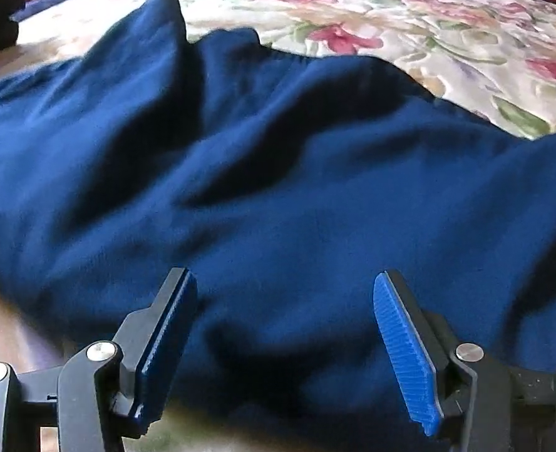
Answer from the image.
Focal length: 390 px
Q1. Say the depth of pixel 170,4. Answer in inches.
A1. 11.7

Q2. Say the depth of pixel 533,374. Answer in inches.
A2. 2.7

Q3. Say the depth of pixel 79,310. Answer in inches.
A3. 5.5

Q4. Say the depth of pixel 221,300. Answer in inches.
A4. 5.7

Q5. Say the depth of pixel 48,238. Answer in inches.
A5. 6.0

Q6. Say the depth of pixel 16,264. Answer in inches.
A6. 5.8

